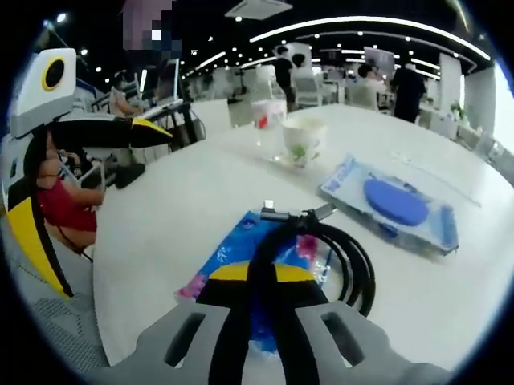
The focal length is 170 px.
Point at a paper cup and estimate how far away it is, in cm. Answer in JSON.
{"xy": [303, 132], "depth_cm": 22.2}
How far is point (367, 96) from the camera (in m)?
1.70
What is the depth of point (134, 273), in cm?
14.0
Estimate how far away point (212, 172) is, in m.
0.31
